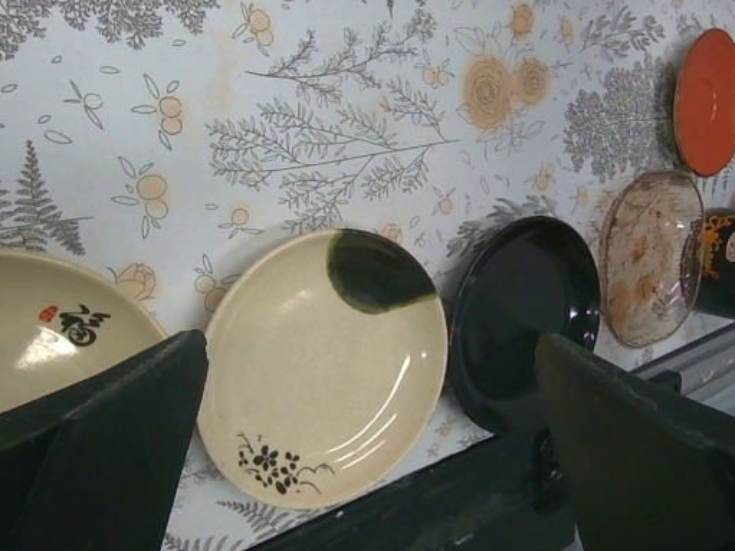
[INFO] nearer the camera, the point at (637,356) or the point at (216,320): The point at (216,320)
[INFO] the point at (32,121) distance from the point at (637,356): 0.48 metres
[INFO] the point at (173,545) vs the point at (32,121) nearer camera: The point at (32,121)
